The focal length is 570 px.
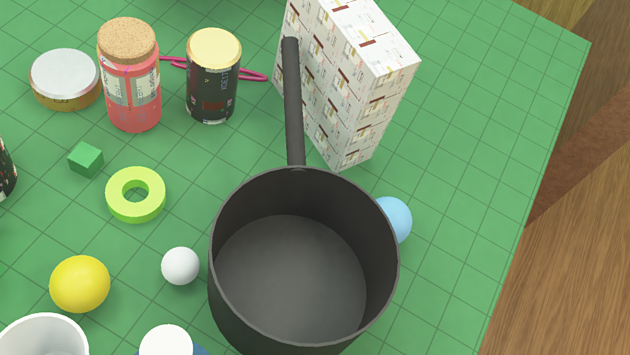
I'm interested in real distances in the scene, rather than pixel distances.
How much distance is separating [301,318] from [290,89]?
0.870ft

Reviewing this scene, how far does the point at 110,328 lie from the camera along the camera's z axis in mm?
622

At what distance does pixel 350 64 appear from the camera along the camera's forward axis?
25.27 inches

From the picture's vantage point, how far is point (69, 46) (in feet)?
2.626

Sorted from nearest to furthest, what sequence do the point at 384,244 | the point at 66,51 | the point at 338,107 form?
the point at 384,244
the point at 338,107
the point at 66,51

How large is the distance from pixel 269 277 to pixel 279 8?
455 mm

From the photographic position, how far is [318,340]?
0.656m

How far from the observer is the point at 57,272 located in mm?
589

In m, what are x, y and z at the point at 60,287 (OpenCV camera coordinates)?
(-0.258, 0.111, 0.581)

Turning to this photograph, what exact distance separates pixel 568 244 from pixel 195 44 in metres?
1.371

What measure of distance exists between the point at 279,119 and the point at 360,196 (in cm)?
21.6

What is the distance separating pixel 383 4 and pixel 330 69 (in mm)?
347

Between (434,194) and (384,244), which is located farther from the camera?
(434,194)

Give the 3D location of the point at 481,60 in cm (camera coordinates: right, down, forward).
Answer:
(27.5, -19.2, 94.9)

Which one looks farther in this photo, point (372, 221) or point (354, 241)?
point (354, 241)

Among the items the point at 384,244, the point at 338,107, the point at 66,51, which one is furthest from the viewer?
the point at 66,51

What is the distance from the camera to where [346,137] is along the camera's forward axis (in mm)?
711

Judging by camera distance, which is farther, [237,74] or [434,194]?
[434,194]

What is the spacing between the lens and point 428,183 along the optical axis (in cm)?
80.3

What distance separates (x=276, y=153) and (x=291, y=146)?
13.4 centimetres

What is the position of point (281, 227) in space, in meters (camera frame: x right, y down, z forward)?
(-0.042, 0.062, 0.719)

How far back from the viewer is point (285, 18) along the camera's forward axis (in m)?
0.730

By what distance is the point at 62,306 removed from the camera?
0.590 meters
